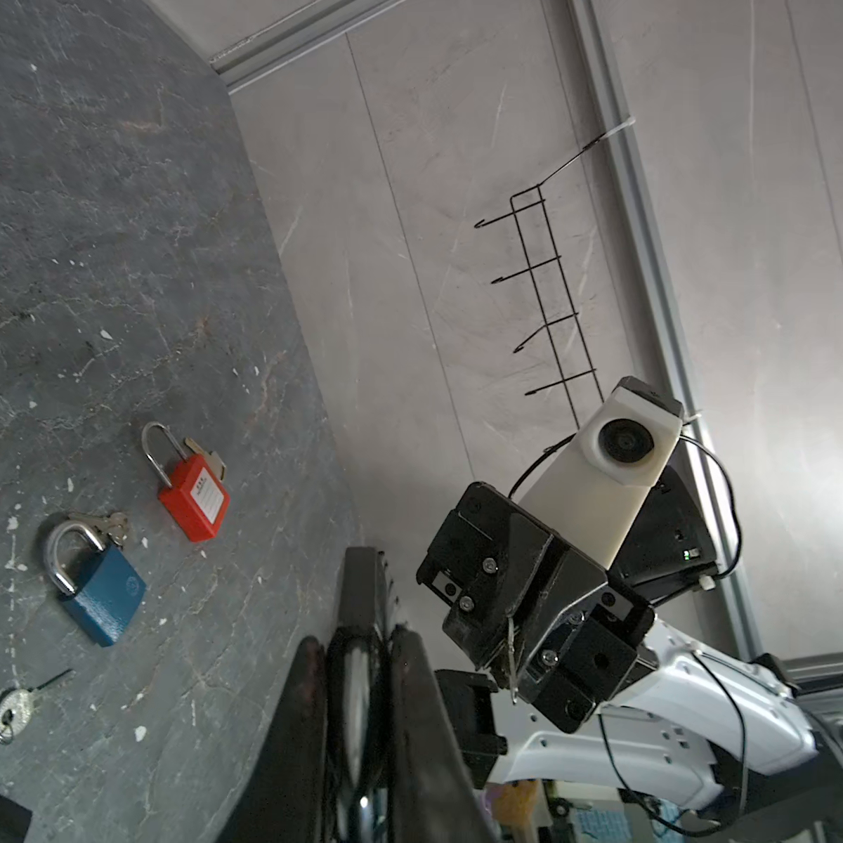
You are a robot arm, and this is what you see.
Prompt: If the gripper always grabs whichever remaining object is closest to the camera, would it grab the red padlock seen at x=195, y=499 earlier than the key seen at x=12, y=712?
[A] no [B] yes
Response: A

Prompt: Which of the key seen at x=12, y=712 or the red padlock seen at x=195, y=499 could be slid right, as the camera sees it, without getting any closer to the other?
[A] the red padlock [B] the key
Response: A

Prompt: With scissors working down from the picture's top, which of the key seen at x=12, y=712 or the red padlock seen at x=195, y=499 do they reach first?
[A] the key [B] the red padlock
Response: B

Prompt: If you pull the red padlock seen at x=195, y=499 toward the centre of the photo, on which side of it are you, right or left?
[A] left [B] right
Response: B

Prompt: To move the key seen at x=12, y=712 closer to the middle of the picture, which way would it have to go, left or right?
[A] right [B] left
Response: A

